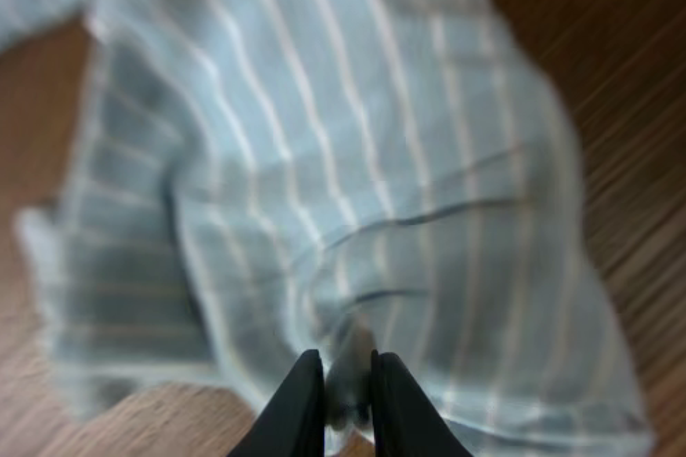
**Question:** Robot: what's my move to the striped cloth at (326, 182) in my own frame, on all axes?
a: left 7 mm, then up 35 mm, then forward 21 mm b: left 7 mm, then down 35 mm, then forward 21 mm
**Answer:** a

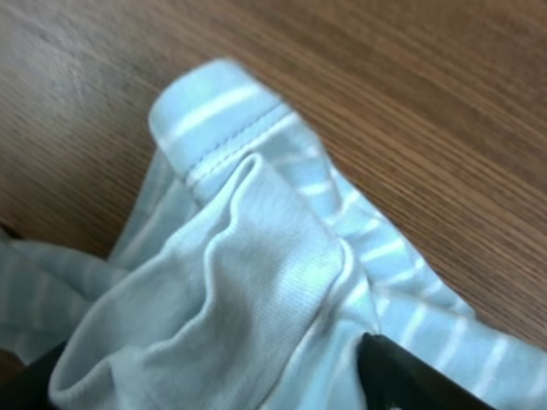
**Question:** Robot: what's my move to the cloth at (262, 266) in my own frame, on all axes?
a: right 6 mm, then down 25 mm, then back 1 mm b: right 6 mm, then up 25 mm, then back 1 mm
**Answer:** b

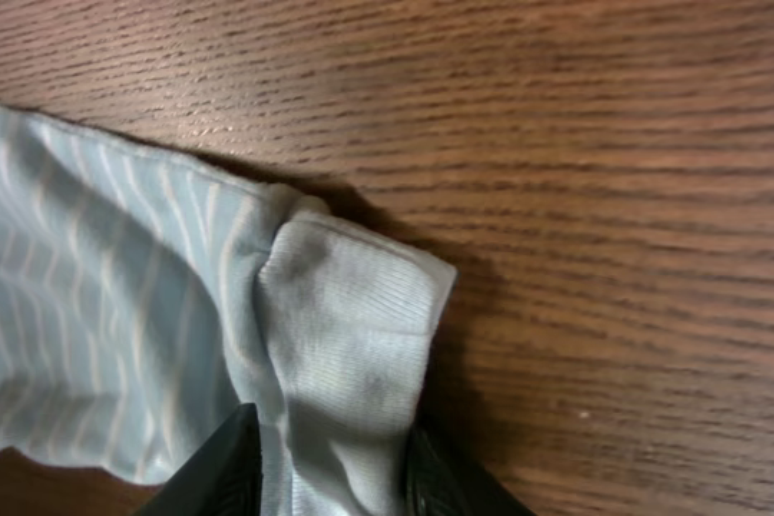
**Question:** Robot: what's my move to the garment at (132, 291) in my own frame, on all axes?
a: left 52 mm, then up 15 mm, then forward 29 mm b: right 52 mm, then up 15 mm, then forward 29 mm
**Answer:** a

